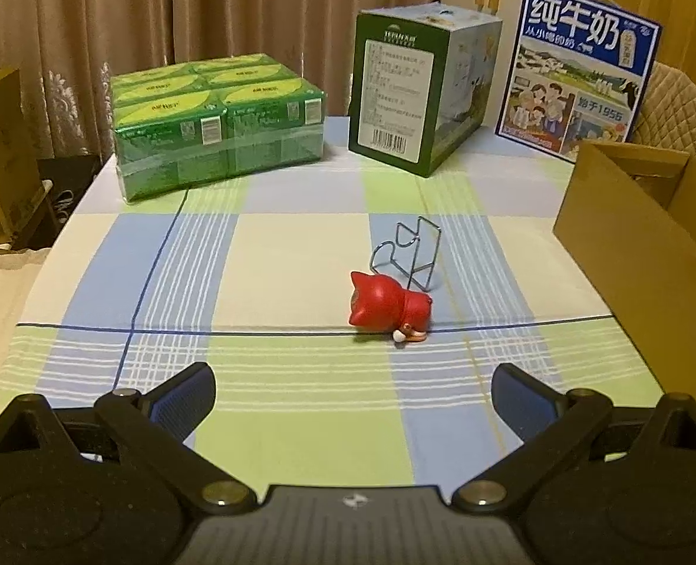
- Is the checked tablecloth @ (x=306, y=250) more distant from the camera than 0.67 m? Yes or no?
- no
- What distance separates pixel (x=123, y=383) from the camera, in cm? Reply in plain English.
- Along the camera's viewing axis, pixel (x=123, y=383) is 30.6 cm out.
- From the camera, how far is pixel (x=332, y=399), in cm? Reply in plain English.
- The distance from the camera to pixel (x=332, y=399) is 31.6 cm.
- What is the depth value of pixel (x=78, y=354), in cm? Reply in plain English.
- The distance between the lens and pixel (x=78, y=354) is 31.7 cm.
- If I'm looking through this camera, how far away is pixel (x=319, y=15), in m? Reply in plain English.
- In camera coordinates, pixel (x=319, y=15) has a depth of 1.234 m.
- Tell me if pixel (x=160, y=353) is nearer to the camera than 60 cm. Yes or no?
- yes
